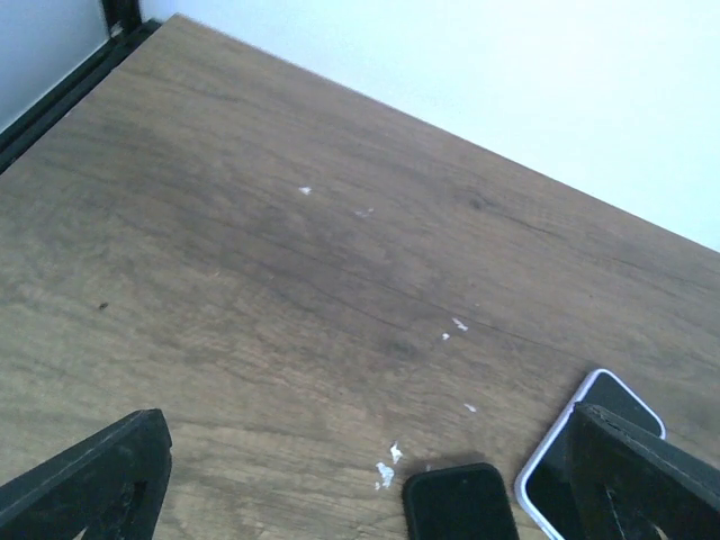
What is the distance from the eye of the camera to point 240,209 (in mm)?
379

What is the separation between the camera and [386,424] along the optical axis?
322 millimetres

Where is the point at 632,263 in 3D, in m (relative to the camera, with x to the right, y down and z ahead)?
(0.297, -0.011, 0.484)

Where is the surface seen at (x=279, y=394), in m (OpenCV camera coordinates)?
(-0.060, 0.085, 0.312)

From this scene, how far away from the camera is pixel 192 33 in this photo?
473mm

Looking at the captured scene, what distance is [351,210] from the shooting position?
41.2 cm

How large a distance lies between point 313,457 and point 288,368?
0.064 metres

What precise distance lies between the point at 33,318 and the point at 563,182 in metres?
0.531

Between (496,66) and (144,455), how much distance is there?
458mm

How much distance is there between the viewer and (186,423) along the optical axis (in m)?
0.286

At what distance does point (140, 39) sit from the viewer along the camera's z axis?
1.554 ft

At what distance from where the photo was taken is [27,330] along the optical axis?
0.287 m

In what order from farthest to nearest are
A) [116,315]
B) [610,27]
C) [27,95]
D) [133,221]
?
[27,95]
[610,27]
[133,221]
[116,315]

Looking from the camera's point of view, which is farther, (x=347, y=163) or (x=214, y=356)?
(x=347, y=163)

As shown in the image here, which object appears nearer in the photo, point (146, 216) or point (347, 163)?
point (146, 216)

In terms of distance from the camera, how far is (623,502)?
7.4cm

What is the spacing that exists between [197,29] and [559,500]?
564 millimetres
